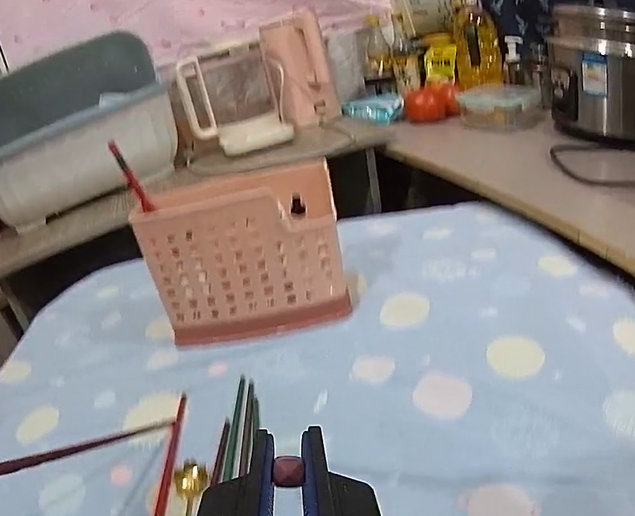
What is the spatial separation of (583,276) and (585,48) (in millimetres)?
480

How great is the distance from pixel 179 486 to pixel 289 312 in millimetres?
205

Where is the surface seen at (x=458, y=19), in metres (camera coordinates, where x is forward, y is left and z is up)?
(0.958, -0.329, 0.565)

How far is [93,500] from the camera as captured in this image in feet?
0.970

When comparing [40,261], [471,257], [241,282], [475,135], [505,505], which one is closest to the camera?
[505,505]

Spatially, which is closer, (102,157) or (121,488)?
(121,488)

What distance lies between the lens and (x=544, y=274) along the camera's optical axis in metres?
0.472

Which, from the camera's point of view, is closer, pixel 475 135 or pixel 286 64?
pixel 475 135

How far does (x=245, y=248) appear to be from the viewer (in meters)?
0.418

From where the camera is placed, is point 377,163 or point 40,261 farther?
point 377,163

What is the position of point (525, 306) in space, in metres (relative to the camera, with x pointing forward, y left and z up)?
(0.427, -0.205, -0.042)

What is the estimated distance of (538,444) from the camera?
11.14 inches

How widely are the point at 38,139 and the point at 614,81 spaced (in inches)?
39.63

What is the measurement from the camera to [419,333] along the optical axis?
1.371 ft

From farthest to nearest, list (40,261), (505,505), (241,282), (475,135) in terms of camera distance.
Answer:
(475,135) > (40,261) > (241,282) > (505,505)

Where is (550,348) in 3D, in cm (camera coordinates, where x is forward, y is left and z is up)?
(36.9, -20.5, -7.2)

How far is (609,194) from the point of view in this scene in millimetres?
556

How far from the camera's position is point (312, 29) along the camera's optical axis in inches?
34.66

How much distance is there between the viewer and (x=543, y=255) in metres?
0.508

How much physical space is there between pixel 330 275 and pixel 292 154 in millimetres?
427

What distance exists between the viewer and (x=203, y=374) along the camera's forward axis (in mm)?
416

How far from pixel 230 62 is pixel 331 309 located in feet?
2.563

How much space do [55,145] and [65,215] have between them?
0.495 feet
